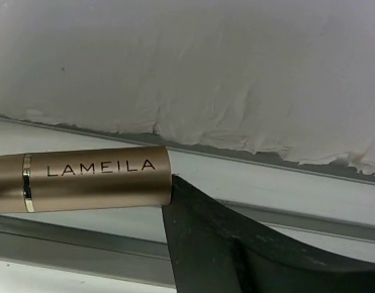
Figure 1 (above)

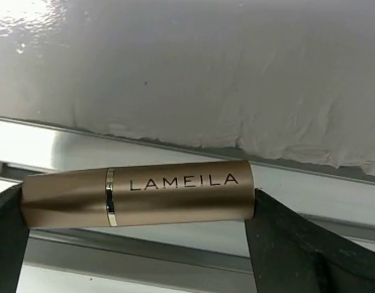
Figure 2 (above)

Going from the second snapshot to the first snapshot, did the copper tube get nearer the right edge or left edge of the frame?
Left edge
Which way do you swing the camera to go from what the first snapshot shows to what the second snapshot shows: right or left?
Left
